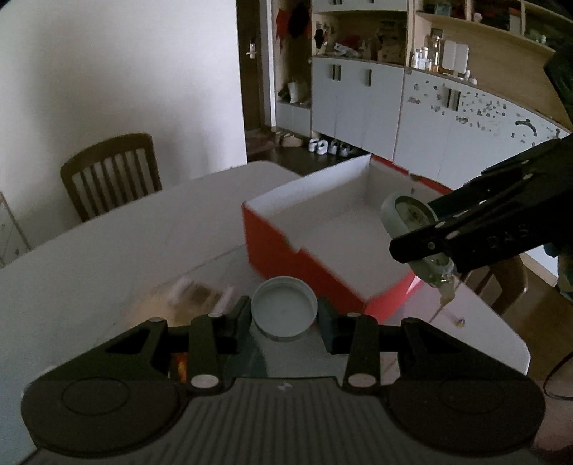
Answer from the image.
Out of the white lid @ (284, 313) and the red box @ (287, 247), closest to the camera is the white lid.
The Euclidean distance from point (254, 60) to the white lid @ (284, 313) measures 3.3 m.
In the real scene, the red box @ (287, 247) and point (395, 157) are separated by 2.0 m, point to point.
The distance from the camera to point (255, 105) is 3.0 m.
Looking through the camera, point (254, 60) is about 2.7 m away.
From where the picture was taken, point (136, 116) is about 1.0 m away.
